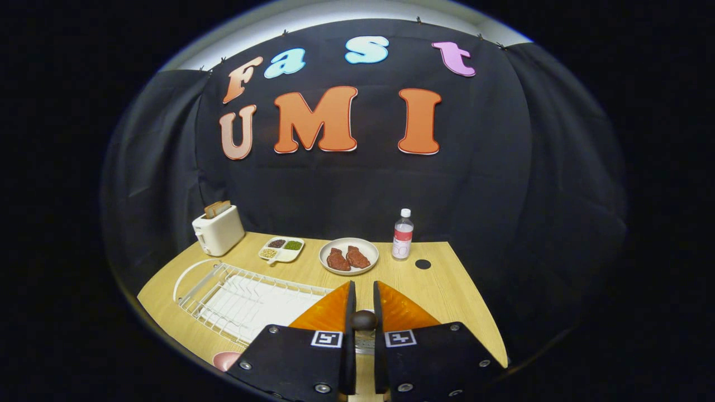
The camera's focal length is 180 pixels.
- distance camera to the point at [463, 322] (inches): 10.9
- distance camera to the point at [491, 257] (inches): 25.5
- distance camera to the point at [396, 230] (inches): 20.5
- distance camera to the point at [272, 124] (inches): 23.6
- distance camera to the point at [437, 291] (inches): 15.7
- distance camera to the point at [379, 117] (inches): 21.8
